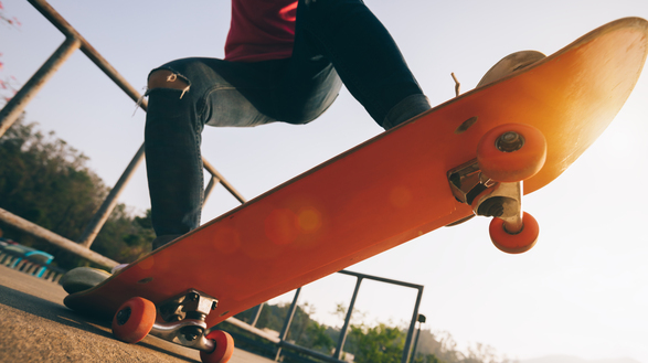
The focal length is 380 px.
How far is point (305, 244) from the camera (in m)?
0.454
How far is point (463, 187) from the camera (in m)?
0.392
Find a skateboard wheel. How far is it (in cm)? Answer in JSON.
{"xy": [511, 152], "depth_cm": 30.7}
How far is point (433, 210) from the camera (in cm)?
44.8
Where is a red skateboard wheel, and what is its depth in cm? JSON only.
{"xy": [514, 238], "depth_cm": 39.0}
